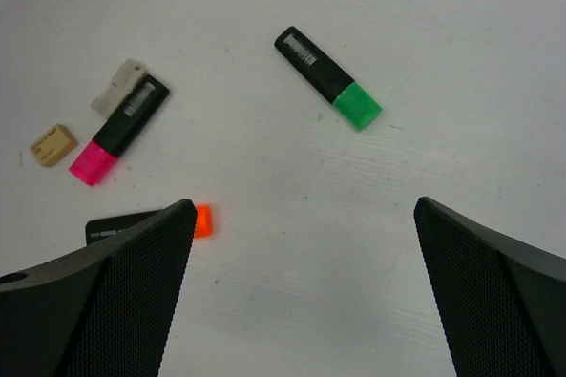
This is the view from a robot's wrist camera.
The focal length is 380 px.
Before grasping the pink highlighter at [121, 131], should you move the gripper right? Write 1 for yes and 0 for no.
0
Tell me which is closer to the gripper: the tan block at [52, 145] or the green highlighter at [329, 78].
The green highlighter.
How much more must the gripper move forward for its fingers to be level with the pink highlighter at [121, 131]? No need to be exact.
Around 132 mm.
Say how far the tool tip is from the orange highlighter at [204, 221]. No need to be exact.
Around 173 mm.
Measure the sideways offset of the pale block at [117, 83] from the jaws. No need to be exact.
162 mm to the left.
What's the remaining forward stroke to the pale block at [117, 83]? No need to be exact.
Around 169 mm.
